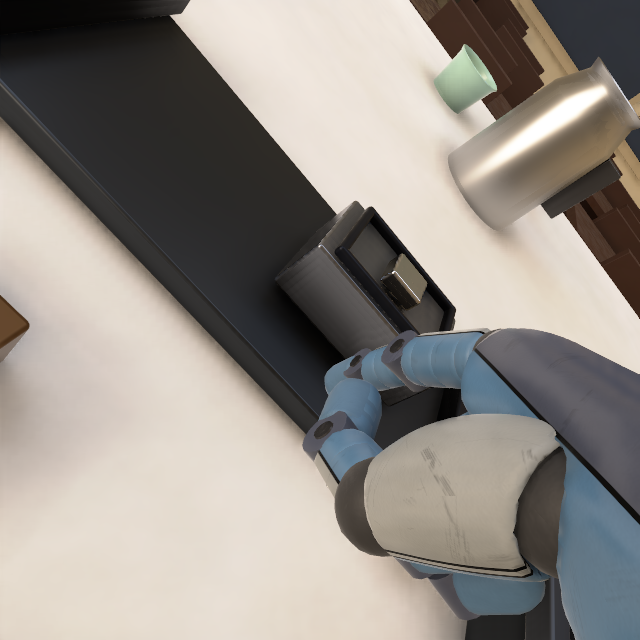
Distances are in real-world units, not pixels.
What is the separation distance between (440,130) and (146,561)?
1.949ft

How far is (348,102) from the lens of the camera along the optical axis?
470mm

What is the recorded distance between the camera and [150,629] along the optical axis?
162 mm

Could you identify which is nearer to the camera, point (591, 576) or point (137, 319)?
point (591, 576)

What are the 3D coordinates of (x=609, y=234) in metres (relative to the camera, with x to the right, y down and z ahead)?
(1.359, -0.401, 2.455)

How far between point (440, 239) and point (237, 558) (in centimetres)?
35.3

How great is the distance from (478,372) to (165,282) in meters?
0.155

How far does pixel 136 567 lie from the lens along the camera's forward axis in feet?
0.548

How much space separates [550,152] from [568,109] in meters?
0.041

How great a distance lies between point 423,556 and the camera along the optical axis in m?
0.087

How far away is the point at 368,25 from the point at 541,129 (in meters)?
0.251

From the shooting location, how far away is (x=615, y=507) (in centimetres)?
6.1

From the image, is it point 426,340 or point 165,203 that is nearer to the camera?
point 426,340

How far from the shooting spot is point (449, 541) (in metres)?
0.081

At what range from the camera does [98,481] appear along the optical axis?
0.561ft

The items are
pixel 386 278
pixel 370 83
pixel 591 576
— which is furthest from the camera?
pixel 370 83

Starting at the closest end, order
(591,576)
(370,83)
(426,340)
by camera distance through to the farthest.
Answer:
1. (591,576)
2. (426,340)
3. (370,83)

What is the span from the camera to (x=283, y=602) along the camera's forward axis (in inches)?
7.79

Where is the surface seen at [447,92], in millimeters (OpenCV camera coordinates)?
(172, -307, 706)

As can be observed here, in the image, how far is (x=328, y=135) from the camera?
41.0 cm

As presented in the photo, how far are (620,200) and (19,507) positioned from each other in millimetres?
3725

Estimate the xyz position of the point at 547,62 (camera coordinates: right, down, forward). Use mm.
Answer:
(1697, -1920, 3901)

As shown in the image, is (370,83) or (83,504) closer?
(83,504)
